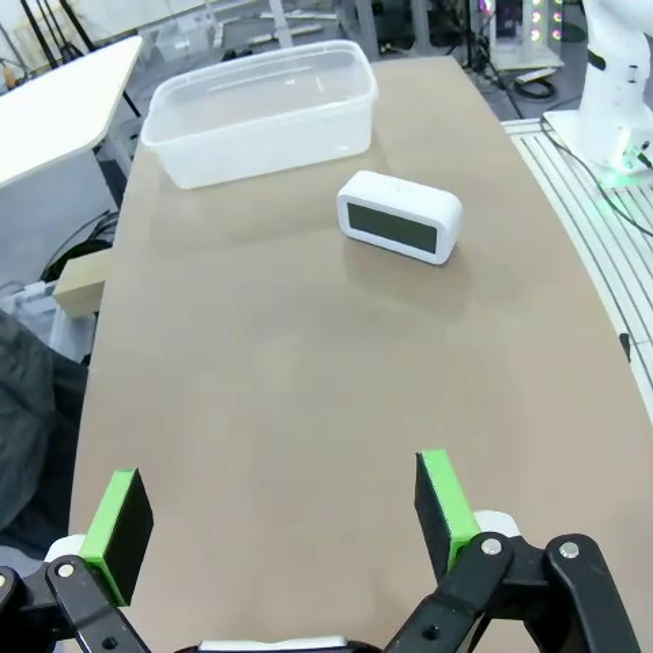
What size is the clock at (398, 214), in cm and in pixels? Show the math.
Physical size ~ 14.1 cm
Endpoints: (337, 195), (458, 233)
Apparent size = sqrt((458 - 337)**2 + (233 - 195)**2) = 127 px
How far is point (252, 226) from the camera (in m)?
0.64
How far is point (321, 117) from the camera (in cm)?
59.3
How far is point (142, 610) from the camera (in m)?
0.40
